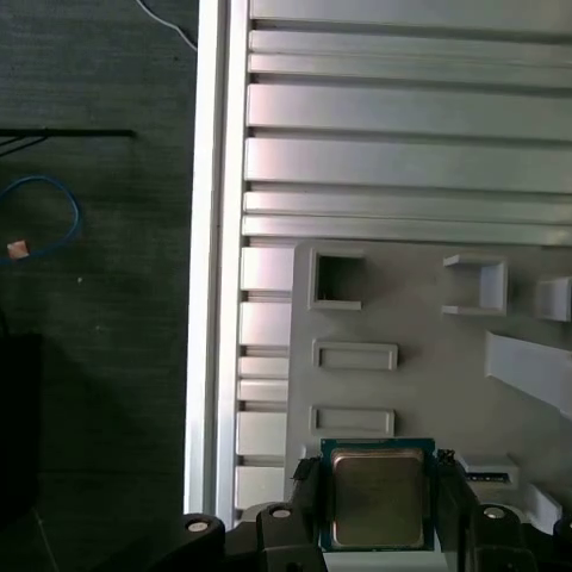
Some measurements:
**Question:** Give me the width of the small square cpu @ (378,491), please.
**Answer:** ~3.2 cm.

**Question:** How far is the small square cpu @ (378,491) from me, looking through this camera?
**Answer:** ~14.9 cm.

